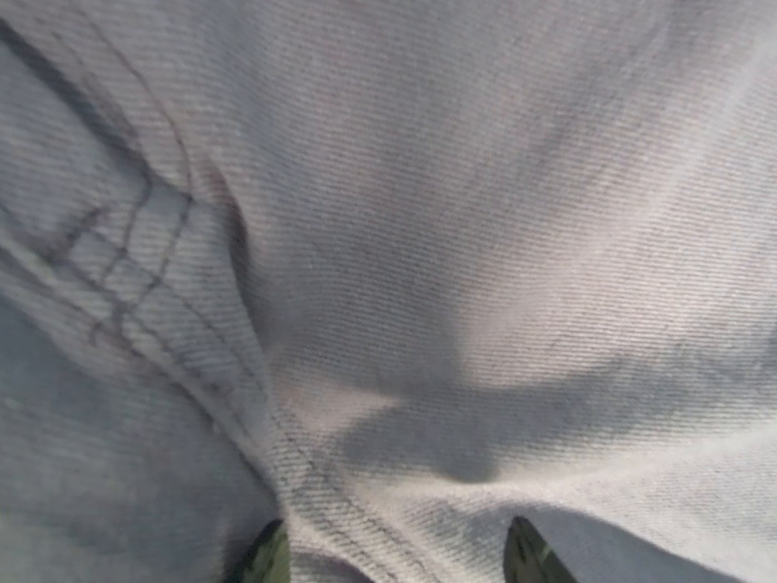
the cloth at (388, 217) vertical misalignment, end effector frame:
up 59 mm
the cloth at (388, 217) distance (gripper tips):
66 mm
